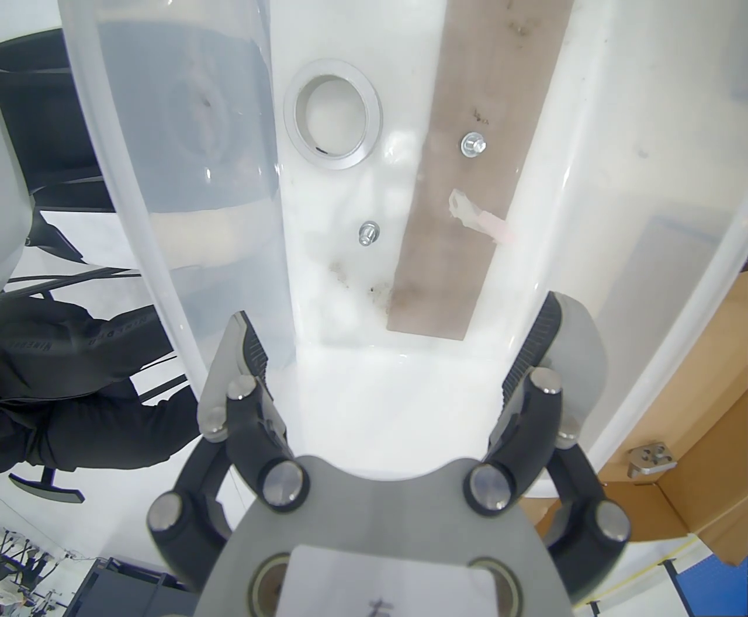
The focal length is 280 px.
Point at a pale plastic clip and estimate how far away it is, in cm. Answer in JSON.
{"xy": [480, 217], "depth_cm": 17.5}
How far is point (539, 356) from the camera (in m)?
0.09
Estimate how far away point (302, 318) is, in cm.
21.8
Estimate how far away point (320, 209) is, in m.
0.17
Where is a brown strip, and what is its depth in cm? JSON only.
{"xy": [495, 87], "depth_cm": 14.0}
